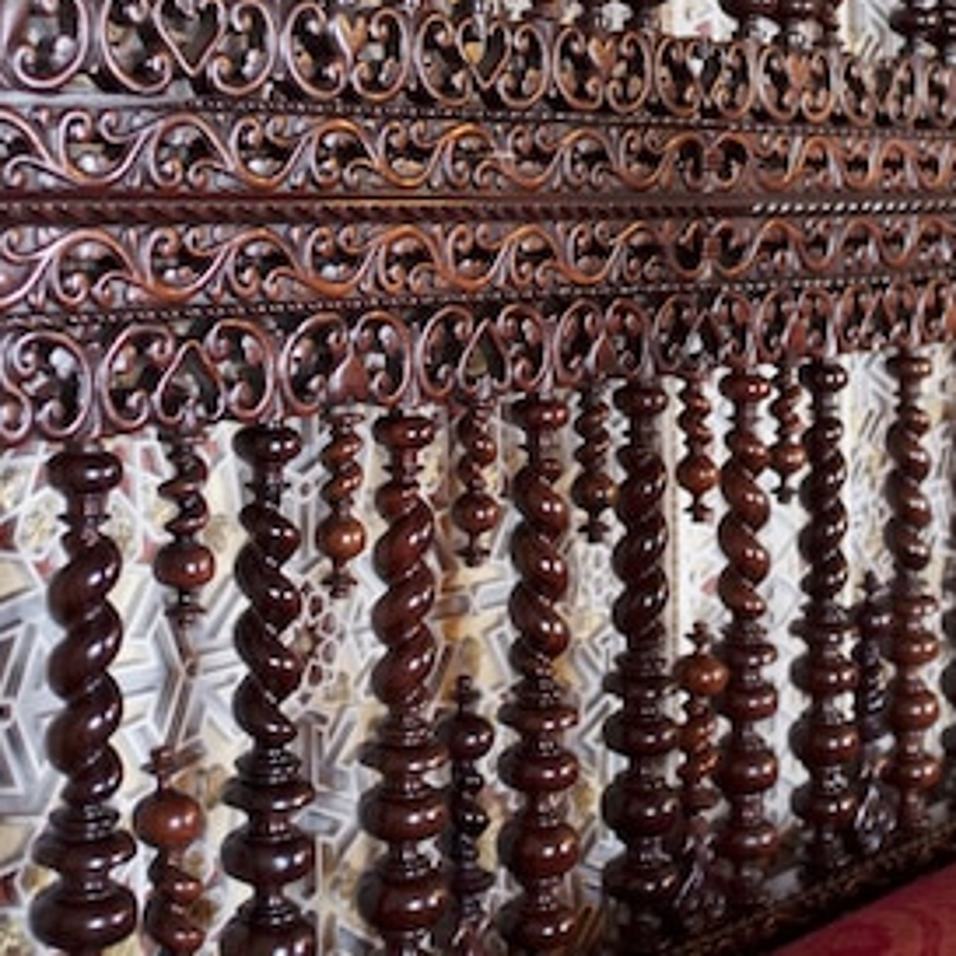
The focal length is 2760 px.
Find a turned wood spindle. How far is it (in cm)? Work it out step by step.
Position in the image: (642, 681)
Edges: (642, 379), (642, 933)
Size in pixels = 933 - 379 = 554 px
Actual size ~ 42.0 cm
Depth = focal length * actual size / size in pixels = 2760 * 42.0 / 554 = 209.2 cm
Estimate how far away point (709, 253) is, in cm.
207.7
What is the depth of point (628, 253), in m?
2.03
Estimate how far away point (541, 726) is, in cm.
203.5
